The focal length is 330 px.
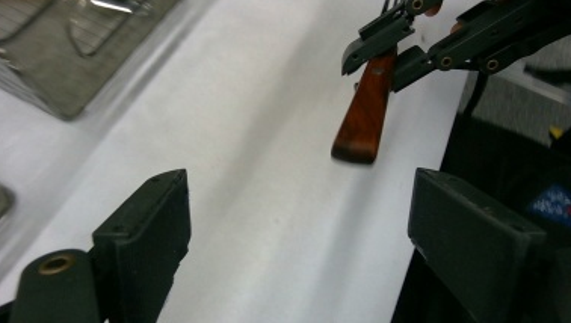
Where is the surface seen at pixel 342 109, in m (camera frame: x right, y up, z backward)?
(0.043, 0.040, -0.253)

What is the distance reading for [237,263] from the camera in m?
0.200

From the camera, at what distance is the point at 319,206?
0.221 metres

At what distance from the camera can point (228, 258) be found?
0.200 meters

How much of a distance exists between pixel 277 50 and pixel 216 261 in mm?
171

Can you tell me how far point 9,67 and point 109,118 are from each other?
0.213 ft

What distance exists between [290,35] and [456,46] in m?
0.142

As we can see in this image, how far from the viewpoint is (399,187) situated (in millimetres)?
234

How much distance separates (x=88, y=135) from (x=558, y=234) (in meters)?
0.353

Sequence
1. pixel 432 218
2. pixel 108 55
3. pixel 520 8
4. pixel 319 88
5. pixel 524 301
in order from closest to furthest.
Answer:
pixel 524 301 < pixel 432 218 < pixel 520 8 < pixel 108 55 < pixel 319 88

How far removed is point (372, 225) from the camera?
0.723 feet

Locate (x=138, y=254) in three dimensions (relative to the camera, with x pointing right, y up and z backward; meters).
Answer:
(-0.030, -0.019, -0.066)

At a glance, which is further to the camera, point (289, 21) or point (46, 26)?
point (289, 21)

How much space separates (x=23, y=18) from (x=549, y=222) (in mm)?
440

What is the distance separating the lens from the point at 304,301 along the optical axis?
196 mm

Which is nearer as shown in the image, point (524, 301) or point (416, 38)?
point (524, 301)

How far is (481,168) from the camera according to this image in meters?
0.304

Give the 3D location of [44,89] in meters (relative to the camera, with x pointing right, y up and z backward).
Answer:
(-0.143, 0.043, -0.188)

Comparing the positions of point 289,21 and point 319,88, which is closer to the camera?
point 319,88

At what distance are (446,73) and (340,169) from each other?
0.443 feet

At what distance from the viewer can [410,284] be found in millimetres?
247

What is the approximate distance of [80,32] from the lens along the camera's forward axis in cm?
19.1

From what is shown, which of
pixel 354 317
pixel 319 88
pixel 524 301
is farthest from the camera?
pixel 319 88
